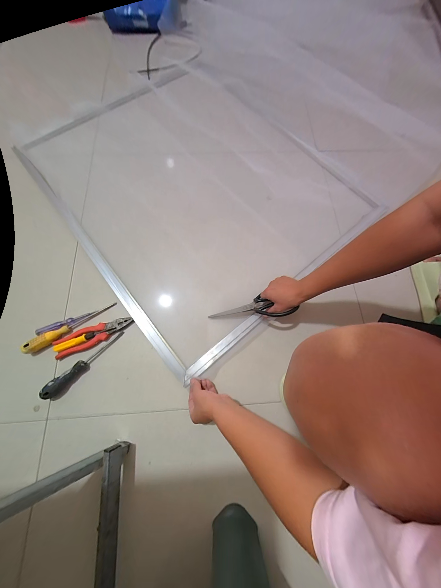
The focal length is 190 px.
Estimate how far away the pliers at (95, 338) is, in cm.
48.0
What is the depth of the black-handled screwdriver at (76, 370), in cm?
45.5
